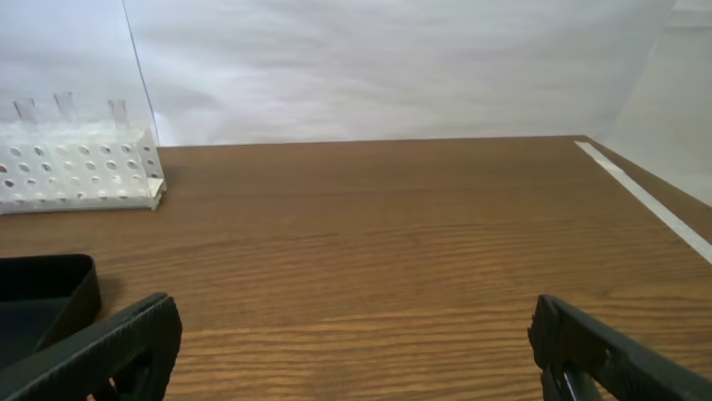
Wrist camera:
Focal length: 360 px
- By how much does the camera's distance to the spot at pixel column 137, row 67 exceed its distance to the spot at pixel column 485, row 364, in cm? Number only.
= 24.5
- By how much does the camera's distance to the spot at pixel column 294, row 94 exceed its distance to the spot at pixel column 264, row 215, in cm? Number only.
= 14.1
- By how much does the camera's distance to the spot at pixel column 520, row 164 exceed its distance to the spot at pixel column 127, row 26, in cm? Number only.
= 9.4
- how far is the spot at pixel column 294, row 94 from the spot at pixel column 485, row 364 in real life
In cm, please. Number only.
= 46.9
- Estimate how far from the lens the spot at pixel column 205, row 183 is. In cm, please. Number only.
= 49.9
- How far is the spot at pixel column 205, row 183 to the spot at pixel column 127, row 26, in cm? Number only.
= 24.1
